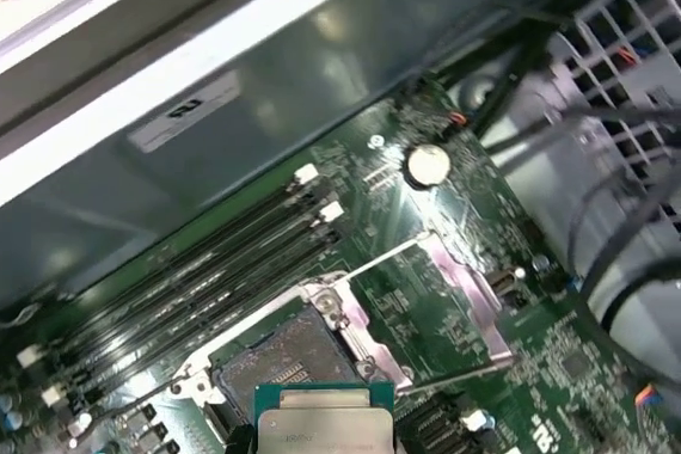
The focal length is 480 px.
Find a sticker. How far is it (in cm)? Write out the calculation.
Pixel: (222, 90)
Edges: (136, 145), (237, 81)
Size in the image = √((237 − 136)² + (145 − 81)²) = 120 px
Physical size ≈ 3.0 cm
Distance = focal length × physical size / size in the image = 480 × 3.0 / 120 = 12.0 cm
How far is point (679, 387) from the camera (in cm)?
21.9
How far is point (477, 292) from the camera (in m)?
0.187
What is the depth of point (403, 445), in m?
0.136
